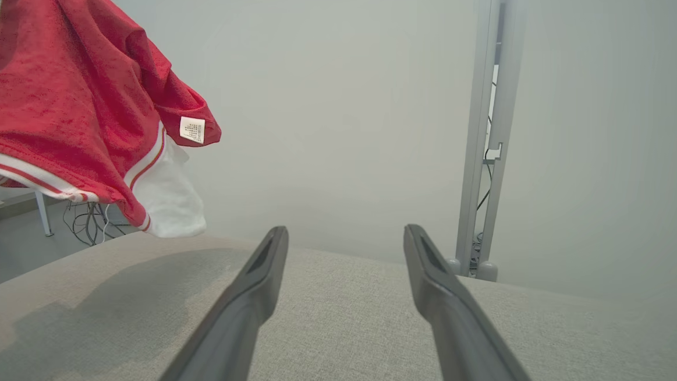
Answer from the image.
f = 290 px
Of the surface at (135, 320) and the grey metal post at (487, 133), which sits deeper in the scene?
the grey metal post at (487, 133)
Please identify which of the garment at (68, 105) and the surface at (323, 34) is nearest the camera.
the garment at (68, 105)
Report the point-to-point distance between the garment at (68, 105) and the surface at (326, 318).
11 inches
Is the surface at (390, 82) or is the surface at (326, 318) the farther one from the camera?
the surface at (390, 82)
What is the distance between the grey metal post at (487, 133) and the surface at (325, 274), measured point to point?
17 inches
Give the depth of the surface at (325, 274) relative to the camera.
15 inches
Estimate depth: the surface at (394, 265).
16 inches
